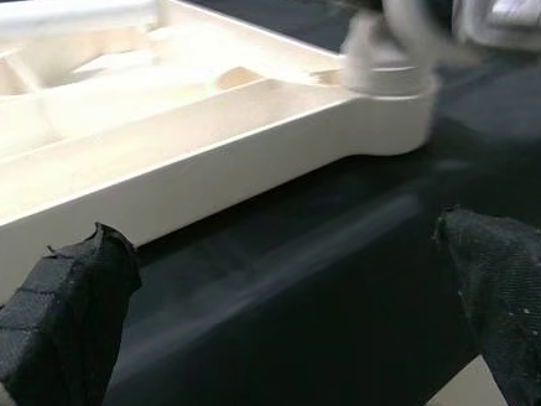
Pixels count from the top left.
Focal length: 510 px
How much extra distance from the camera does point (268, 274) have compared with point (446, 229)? By about 4.2 inches.
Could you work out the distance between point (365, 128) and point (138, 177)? About 5.2 inches, straight-line.
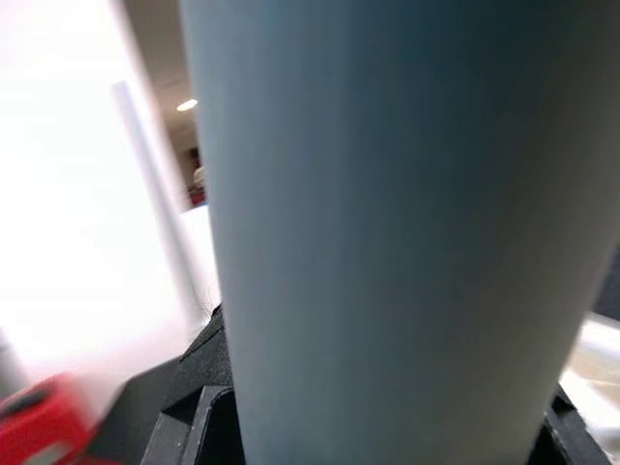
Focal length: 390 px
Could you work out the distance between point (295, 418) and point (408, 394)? About 0.7 inches, straight-line.
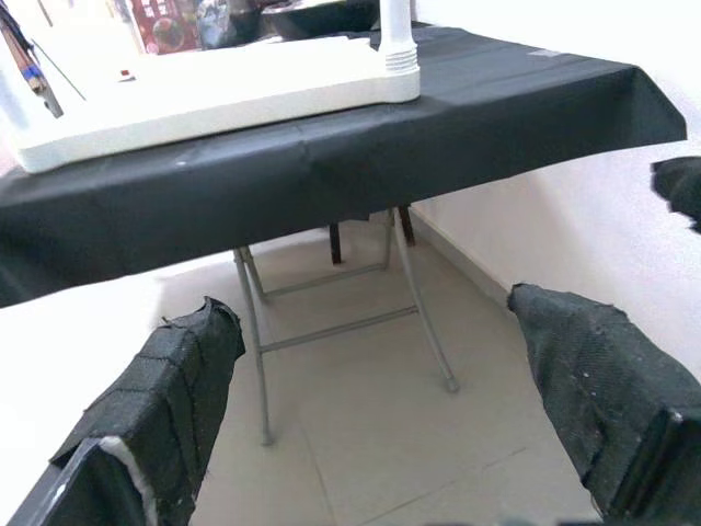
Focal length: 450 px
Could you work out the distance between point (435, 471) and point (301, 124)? About 28.6 inches, straight-line.
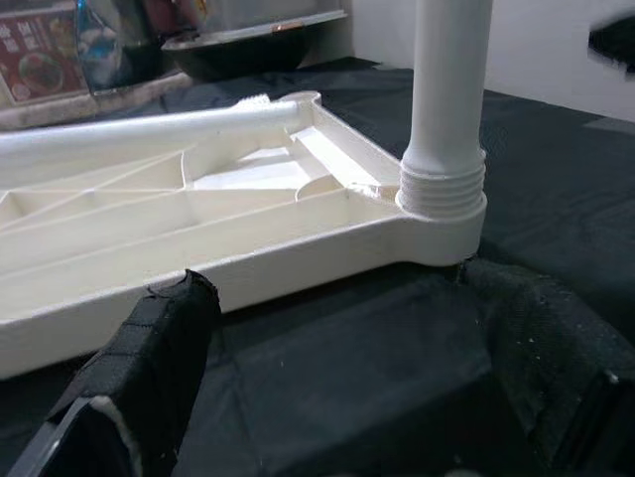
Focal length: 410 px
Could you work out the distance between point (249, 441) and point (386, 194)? About 6.1 inches, straight-line.
